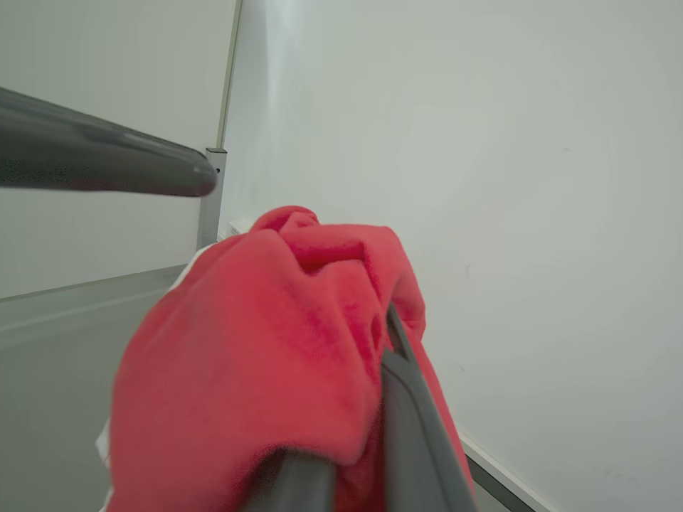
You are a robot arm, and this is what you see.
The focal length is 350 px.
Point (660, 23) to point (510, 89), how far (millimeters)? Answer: 159
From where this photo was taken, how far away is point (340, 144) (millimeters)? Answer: 638
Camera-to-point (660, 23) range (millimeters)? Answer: 326
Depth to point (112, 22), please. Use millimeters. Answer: 527
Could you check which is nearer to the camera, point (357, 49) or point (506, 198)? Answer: point (506, 198)
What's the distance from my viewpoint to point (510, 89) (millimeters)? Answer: 439
